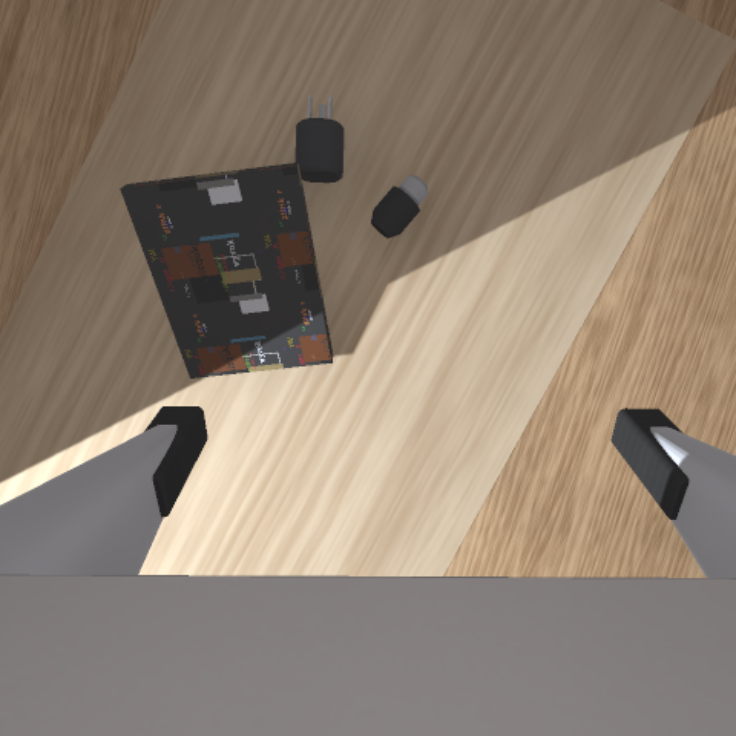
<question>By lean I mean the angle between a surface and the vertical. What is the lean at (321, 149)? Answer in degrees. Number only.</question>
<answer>86</answer>
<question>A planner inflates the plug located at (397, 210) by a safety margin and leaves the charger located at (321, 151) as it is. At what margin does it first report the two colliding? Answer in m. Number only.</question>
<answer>0.03</answer>
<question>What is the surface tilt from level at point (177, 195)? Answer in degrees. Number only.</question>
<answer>31</answer>
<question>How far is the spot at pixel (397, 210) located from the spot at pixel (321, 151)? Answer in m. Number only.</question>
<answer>0.06</answer>
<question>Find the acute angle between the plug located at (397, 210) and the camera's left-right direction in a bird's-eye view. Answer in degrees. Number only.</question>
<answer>49</answer>
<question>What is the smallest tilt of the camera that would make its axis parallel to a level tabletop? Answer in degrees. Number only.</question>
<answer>87</answer>
